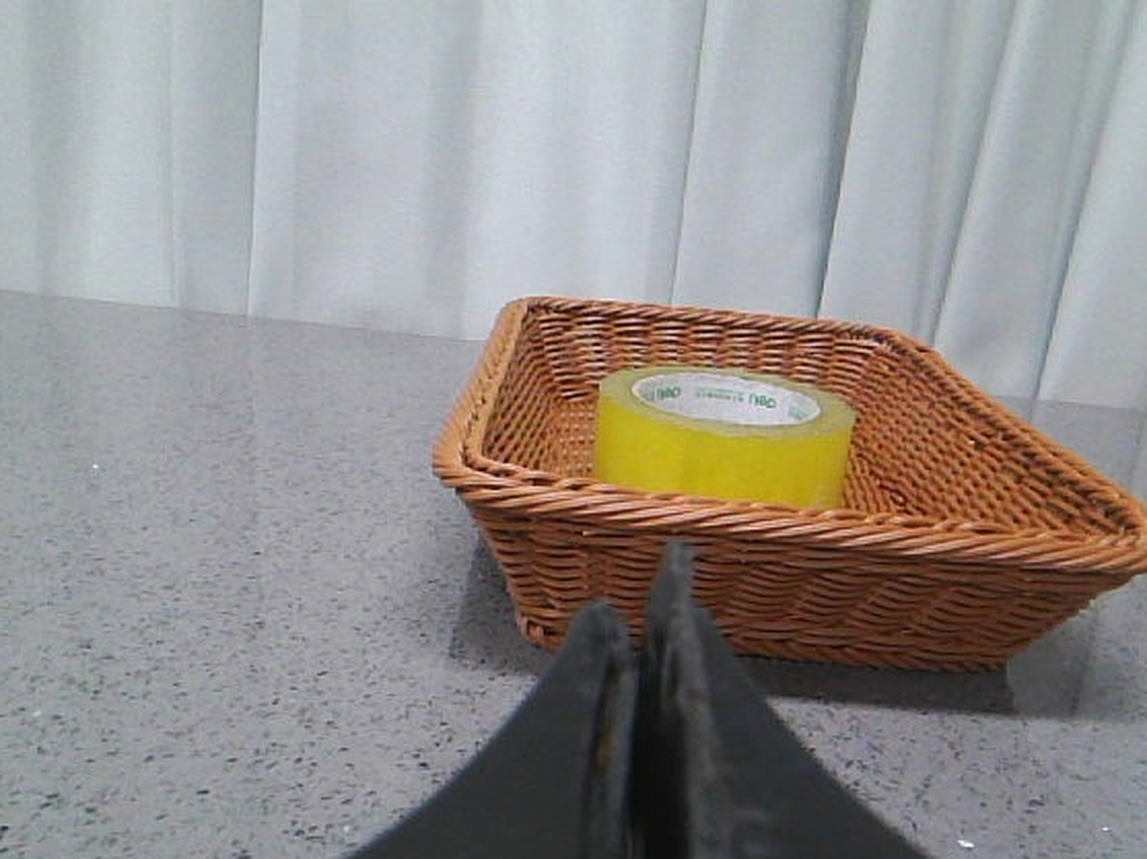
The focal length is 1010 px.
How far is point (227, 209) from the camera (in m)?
0.743
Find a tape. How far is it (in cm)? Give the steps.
Position in the image: (688, 431)
Endpoints: (598, 418), (847, 448)
Apparent size = √((847 - 598)² + (448 - 418)²) = 251 px
True size ≈ 10.3 cm
Depth = focal length · true size / apparent size = 1010 · 10.3 / 251 = 41.4 cm
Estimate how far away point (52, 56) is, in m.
0.707
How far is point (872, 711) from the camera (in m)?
0.328
